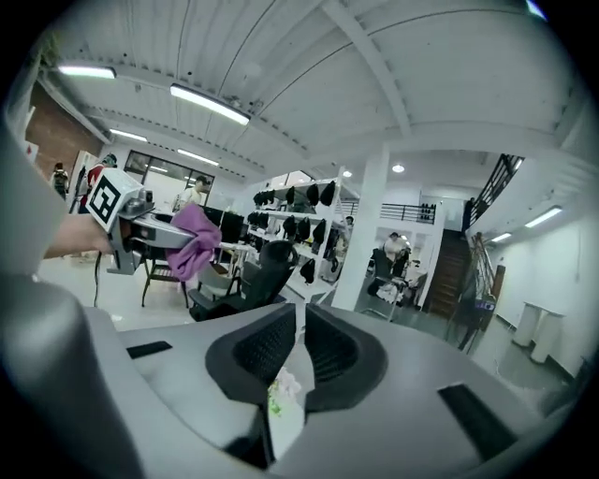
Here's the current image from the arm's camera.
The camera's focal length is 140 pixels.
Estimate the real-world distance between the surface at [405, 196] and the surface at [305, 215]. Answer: 6.15 metres.
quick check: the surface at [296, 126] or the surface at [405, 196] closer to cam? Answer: The surface at [296, 126].
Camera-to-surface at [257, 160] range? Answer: 3.85 metres.
